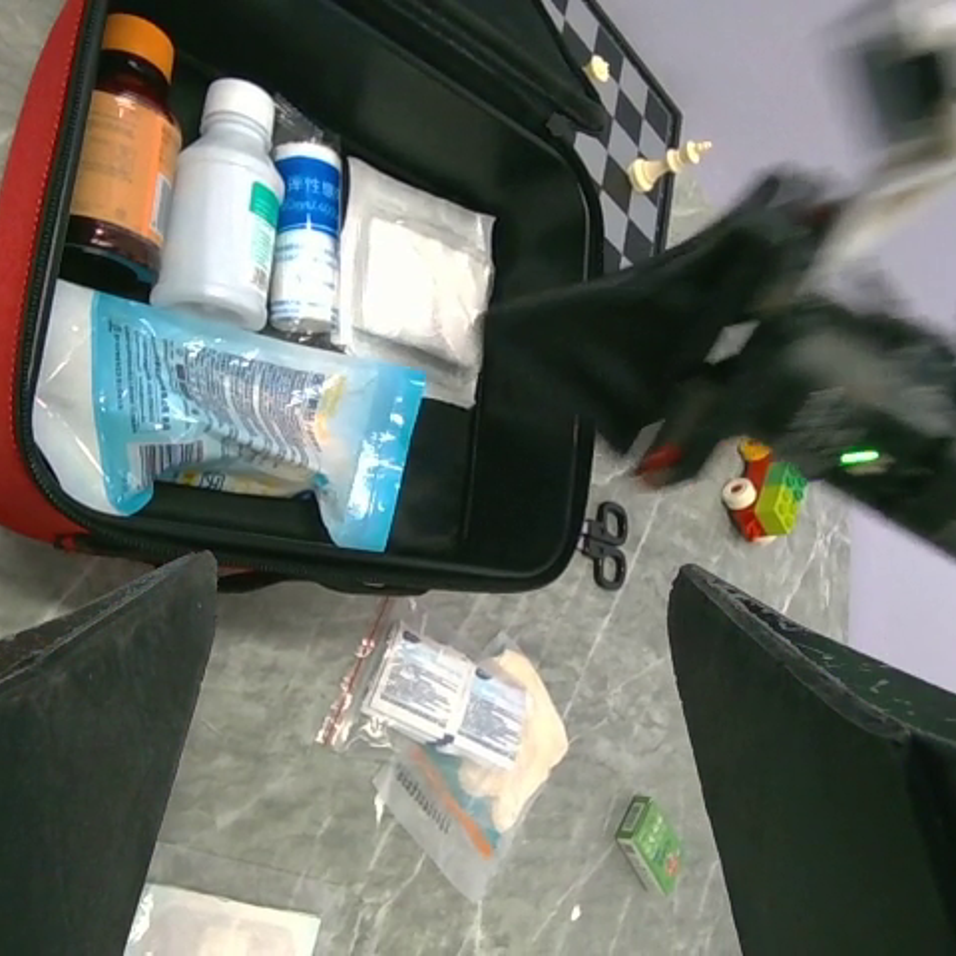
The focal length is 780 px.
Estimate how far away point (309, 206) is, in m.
0.345
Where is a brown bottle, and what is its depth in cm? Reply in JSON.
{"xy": [130, 148], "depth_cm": 28.2}
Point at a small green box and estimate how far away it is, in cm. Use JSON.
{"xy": [648, 841], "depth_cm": 51.9}
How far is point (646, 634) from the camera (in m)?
0.576
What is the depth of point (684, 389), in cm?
25.0
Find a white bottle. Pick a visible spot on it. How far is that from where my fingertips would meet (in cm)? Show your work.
Where the fingertips would meet: pixel (440, 575), depth ≈ 14.9 cm
White bottle: pixel (228, 194), depth ≈ 30.8 cm
Ahead = object depth − fingertip depth = 30.8 − 14.9 = 15.9 cm
Right of the fingertips ≈ -9.1 cm
Down from the fingertips ≈ -13.2 cm
Straight-line distance = √(ahead² + right² + down²) = √(15.9² + (-9.1)² + (-13.2)²) = 22.6 cm
